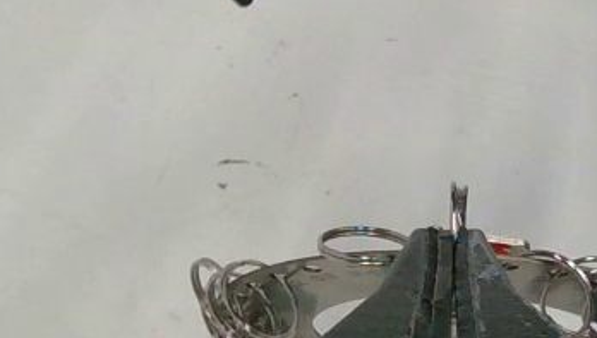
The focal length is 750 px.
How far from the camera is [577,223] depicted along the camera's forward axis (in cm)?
39.3

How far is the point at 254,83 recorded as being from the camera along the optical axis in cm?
47.4

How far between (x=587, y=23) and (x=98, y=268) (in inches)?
12.93

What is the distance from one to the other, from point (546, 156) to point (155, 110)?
0.772ft

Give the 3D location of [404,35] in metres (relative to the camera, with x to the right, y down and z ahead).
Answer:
(0.068, -0.086, 0.476)

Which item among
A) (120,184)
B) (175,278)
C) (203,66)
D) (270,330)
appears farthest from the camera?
(203,66)

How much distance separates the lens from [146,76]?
0.49m

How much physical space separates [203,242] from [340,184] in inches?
3.16

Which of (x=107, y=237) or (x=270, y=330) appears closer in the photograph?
(x=270, y=330)

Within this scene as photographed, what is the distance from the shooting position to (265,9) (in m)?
0.50

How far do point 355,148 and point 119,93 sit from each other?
0.15 metres

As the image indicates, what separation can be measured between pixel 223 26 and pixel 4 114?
0.455ft

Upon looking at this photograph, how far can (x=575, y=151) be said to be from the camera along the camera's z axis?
416 millimetres

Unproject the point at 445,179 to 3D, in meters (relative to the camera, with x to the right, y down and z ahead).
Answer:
(0.084, 0.006, 0.420)

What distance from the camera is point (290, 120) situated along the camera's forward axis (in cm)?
45.6

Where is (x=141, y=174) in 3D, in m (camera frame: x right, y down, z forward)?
(-0.086, 0.002, 0.453)

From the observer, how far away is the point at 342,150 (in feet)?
1.44

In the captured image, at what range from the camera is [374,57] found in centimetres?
47.1

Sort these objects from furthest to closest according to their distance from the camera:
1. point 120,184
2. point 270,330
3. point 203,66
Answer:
point 203,66, point 120,184, point 270,330

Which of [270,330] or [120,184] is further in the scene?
[120,184]

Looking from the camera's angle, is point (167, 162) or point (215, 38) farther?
point (215, 38)

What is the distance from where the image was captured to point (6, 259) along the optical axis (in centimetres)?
43.9

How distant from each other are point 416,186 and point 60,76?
0.764ft
